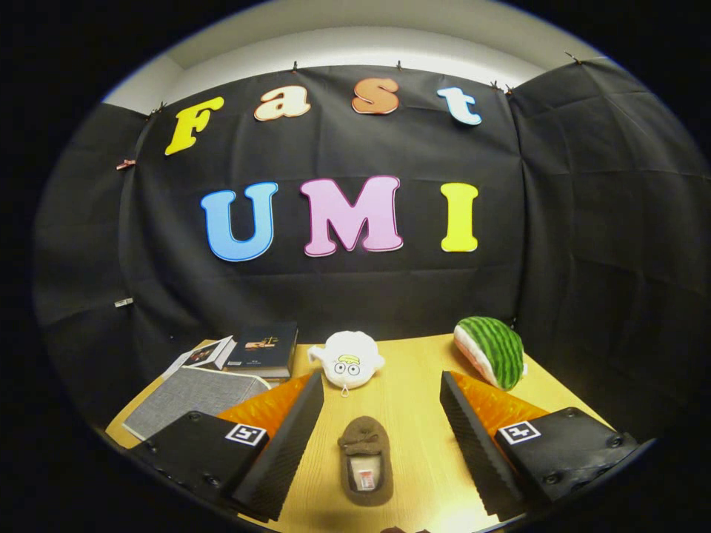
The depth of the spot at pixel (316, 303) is 0.929 m.
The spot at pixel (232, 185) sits 0.827 m from the camera.
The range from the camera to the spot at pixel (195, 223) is 0.837 m.
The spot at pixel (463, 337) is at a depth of 0.579 m.
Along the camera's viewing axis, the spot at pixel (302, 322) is 0.936 m out.
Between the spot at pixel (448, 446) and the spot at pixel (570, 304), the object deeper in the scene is the spot at pixel (570, 304).
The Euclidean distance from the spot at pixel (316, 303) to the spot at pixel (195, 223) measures 0.641 m.
